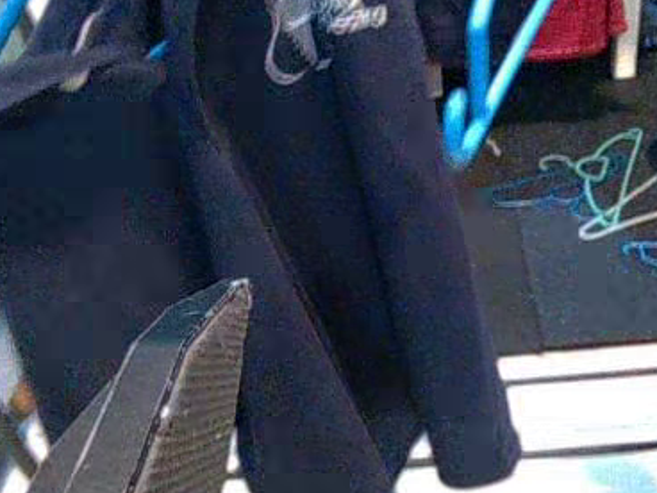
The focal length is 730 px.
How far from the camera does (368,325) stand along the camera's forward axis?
48.6cm

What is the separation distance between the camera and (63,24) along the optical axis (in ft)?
1.11

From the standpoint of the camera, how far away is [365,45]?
1.213 feet

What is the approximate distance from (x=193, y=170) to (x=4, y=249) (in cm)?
9.0

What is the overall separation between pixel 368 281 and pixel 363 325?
0.121 feet

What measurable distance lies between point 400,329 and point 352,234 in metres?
0.08

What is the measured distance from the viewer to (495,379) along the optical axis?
0.54 metres

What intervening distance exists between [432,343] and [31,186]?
0.27 meters

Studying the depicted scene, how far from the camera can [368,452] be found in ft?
1.66

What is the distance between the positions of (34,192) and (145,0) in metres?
0.10

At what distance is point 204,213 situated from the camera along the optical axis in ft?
1.22

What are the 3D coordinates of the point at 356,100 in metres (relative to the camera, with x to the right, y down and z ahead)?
(0.015, -0.078, 0.384)

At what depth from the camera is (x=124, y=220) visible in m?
0.35

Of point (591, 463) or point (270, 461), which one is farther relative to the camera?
point (591, 463)

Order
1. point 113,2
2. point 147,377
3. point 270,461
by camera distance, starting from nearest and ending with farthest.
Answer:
point 147,377, point 113,2, point 270,461

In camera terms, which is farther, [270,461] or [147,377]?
[270,461]

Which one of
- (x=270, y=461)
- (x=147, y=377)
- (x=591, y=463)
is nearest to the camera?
(x=147, y=377)

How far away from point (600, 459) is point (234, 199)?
77.5cm

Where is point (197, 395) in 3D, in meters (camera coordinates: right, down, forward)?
(-0.016, 0.018, 0.089)

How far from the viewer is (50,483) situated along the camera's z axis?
76 mm

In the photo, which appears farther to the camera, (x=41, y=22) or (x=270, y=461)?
(x=270, y=461)

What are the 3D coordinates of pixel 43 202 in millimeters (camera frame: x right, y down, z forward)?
(-126, -20, 334)

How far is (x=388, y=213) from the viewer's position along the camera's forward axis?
1.392ft
